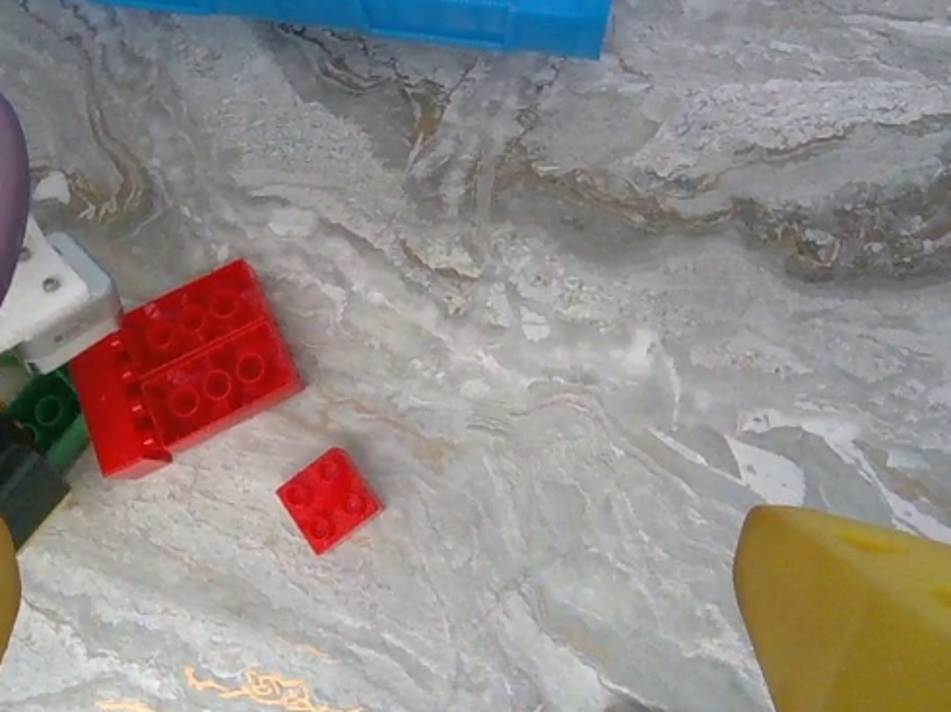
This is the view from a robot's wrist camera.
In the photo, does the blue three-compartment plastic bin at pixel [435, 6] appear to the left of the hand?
No
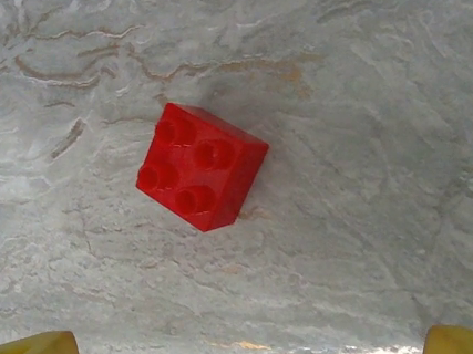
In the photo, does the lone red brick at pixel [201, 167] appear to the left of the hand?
Yes
